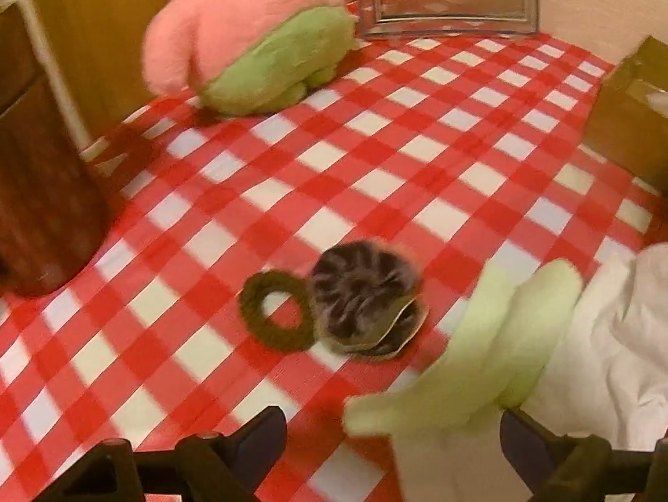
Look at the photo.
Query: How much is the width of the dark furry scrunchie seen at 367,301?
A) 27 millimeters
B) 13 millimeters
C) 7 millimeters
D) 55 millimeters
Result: D)
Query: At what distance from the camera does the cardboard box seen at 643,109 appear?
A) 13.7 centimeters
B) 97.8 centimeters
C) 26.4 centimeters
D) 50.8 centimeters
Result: C)
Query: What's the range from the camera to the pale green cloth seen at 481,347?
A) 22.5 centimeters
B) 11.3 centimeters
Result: A)
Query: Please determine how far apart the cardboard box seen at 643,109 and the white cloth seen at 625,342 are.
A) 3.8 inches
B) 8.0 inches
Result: B)
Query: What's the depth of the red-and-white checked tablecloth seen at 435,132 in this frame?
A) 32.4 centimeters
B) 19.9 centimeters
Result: A)
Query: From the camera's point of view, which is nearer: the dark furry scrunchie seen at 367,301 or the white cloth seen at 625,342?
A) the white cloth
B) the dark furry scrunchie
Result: A)
